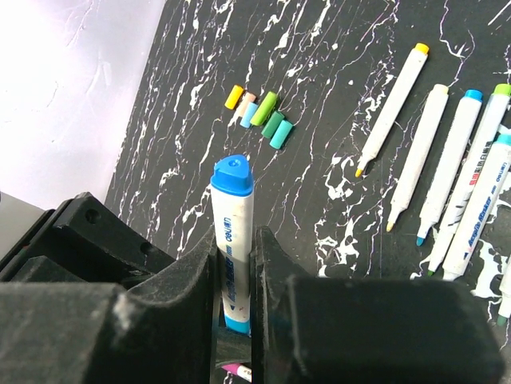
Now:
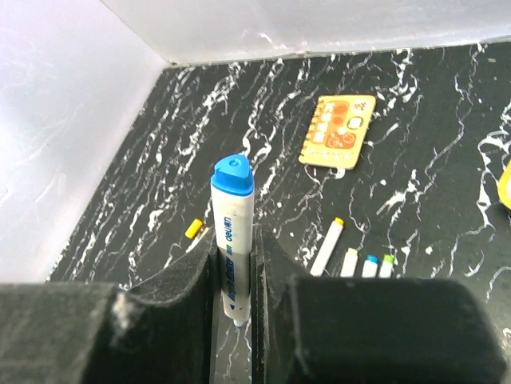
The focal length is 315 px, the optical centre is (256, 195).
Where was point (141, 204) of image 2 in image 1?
[182, 82]
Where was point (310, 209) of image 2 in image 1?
[377, 42]
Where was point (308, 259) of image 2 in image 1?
[372, 111]
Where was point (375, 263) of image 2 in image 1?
[478, 101]
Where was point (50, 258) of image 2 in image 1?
[113, 152]
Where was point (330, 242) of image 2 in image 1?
[404, 84]
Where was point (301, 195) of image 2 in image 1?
[365, 25]
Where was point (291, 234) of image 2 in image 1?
[350, 82]
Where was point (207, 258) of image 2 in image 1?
on the gripper
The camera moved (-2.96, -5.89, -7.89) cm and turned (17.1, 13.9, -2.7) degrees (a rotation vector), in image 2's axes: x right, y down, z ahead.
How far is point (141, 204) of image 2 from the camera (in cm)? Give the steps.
Match in image 1: (182, 82)
Lens distortion: small
With the camera's turn undone = (182, 82) rotated by (-17.1, -13.9, 2.7) degrees = (106, 170)
Disparity in x = 106 - 141 = -35 px
Pixels from centre = 106 - 256 = -150 px
Depth = (focal length × move right - pixels from centre × move ahead) / disparity = (315 × (-2.96) - (-150) × (-7.89)) / (-35) = (-932.4 - 1183.5) / (-35) = -2115.9 / (-35) = 60.5 cm
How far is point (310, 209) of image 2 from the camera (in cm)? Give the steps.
Match in image 1: (377, 42)
Lens distortion: small
With the camera's turn undone = (377, 42) rotated by (-17.1, -13.9, 2.7) degrees = (292, 155)
Disparity in y = 155 - 209 = -54 px
Pixels from centre = 155 - 195 = -40 px
Depth = (focal length × move down - pixels from centre × move ahead) / disparity = (315 × (-5.89) - (-40) × (-7.89)) / (-54) = (-1855.35 - 315.6) / (-54) = -2170.95 / (-54) = 40.2 cm
